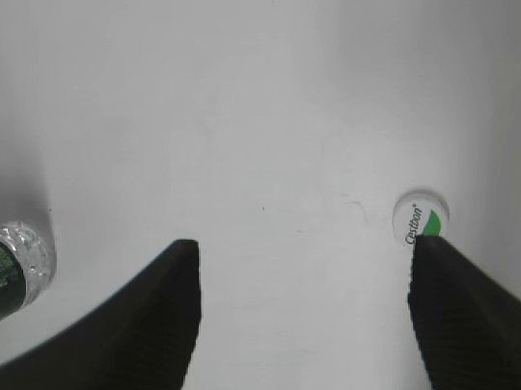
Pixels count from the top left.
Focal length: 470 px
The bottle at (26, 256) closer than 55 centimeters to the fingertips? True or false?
true

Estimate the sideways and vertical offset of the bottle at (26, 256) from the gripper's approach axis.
left: 18.6 centimeters, down: 11.1 centimeters

